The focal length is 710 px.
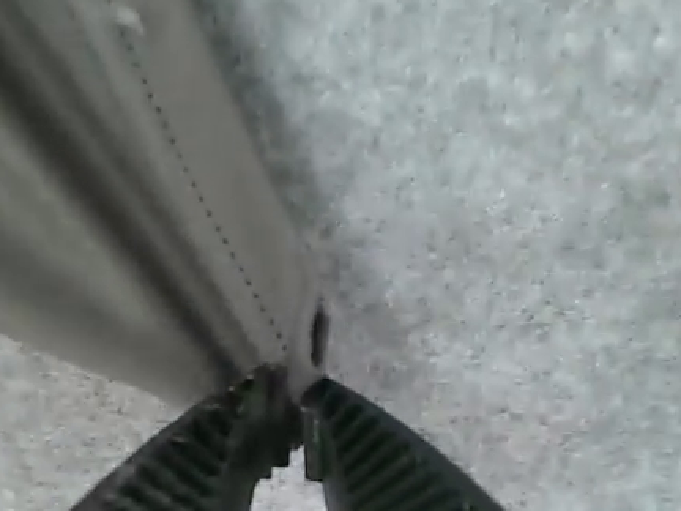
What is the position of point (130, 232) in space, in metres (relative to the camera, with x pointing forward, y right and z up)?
(0.140, -0.041, 0.004)

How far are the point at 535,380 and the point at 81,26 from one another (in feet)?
0.370

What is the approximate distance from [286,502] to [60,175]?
9.2 cm

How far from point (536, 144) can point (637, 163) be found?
0.019 meters

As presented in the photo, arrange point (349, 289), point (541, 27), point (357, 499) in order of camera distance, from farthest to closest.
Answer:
point (349, 289) > point (541, 27) > point (357, 499)

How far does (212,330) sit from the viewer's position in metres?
0.148

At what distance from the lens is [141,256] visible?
0.466 feet

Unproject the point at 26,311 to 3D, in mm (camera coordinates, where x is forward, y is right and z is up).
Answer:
(146, -65, -12)

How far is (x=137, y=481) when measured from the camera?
9.8 cm

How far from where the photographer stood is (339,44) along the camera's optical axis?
0.417 feet

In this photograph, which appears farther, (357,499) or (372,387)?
(372,387)

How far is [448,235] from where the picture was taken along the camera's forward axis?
0.462 ft

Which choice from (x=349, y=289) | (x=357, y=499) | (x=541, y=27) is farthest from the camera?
(x=349, y=289)

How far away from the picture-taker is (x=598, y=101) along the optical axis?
0.422ft

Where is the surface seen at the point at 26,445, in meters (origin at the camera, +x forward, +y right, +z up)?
(0.167, -0.075, -0.045)

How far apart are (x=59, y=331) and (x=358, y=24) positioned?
0.086m

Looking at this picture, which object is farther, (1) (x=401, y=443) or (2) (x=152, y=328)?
(2) (x=152, y=328)

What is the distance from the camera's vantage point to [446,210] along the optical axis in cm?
13.9

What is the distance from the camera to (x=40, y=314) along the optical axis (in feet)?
0.481

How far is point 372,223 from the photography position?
14.1 centimetres

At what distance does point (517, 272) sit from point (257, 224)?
0.052 meters

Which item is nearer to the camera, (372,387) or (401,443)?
(401,443)

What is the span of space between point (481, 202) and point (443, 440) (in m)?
0.058
